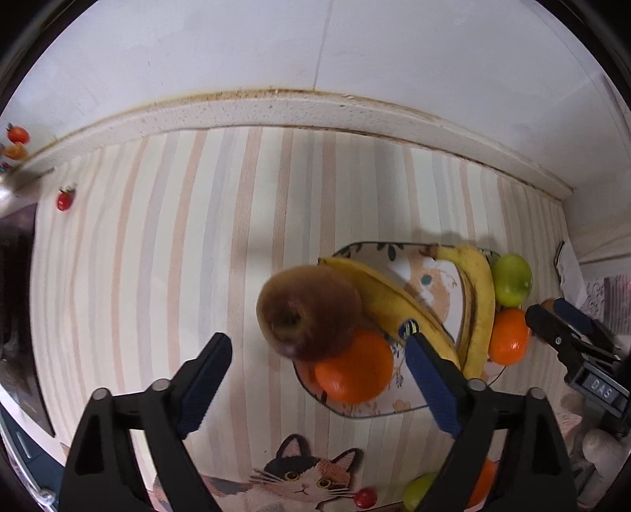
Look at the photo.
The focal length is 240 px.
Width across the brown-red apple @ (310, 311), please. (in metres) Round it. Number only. 0.06
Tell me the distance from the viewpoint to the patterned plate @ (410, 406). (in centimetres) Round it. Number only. 19
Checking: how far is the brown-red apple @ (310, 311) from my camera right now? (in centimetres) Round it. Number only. 12
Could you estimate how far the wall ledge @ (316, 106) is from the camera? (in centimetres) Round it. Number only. 21
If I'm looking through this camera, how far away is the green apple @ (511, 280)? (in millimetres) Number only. 185
